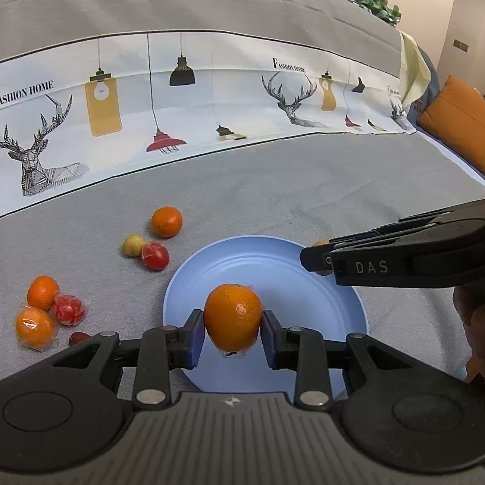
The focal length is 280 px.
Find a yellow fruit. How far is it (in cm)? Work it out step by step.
Position in the image: (133, 244)
Edge pixels: (128, 256), (137, 234)
Apparent size = sqrt((137 - 128)^2 + (256 - 234)^2) = 24 px
Actual size: about 2.8 cm
Depth = focal length * actual size / apparent size = 280 * 2.8 / 24 = 32.7 cm
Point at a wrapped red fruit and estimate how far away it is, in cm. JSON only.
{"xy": [69, 308], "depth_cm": 22.4}
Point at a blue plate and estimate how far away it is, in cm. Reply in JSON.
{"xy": [279, 272], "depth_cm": 31.4}
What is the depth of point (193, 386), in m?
0.216
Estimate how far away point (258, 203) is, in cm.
40.7
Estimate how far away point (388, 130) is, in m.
0.840
